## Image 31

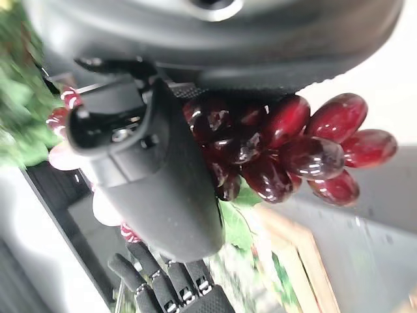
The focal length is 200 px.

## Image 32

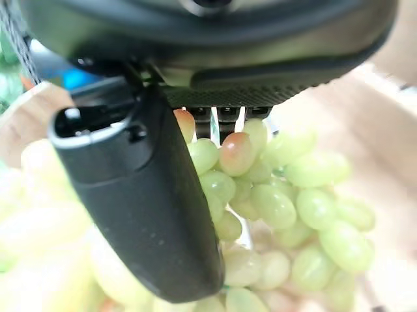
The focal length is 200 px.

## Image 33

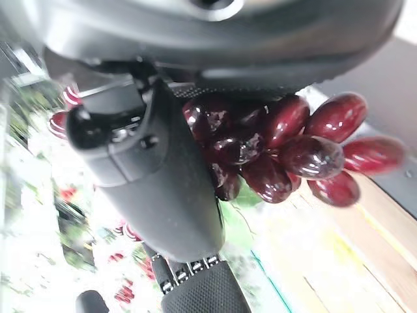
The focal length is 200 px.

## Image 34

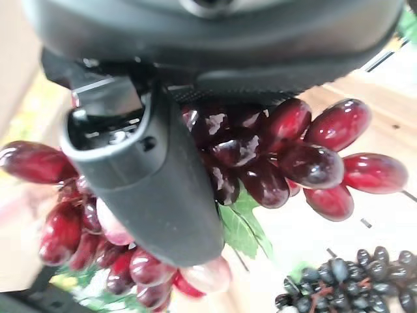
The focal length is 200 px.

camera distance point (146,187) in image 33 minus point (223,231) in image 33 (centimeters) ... -4.5
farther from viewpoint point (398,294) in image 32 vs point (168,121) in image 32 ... point (398,294) in image 32
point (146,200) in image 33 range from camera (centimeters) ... 6.7
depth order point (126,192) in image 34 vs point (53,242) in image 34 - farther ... point (53,242) in image 34
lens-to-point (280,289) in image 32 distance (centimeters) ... 11.0
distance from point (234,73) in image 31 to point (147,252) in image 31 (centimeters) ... 23.8
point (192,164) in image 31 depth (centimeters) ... 7.3
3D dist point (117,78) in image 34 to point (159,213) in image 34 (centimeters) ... 4.3
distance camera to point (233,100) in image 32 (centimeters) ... 7.6
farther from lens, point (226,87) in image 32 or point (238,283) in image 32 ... point (238,283) in image 32
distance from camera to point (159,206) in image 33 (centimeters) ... 7.0
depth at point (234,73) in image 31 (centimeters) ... 5.7
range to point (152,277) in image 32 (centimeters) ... 7.7
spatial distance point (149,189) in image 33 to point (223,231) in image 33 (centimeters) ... 6.0
